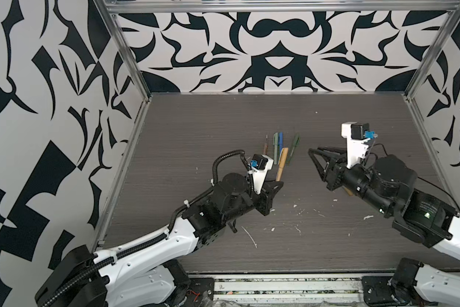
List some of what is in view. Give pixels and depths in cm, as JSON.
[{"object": "dark green pen", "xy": [295, 143], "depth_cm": 106.5}]
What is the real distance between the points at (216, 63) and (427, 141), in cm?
92.6
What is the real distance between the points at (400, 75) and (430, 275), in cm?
84.4
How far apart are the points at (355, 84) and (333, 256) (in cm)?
75.8
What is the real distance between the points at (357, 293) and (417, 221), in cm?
41.0
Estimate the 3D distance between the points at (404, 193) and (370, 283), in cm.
43.2
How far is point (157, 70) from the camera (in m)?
1.22
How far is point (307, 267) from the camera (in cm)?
79.3
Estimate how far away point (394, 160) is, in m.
0.49
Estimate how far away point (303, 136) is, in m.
1.09
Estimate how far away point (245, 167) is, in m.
0.67
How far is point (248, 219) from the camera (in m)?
0.89
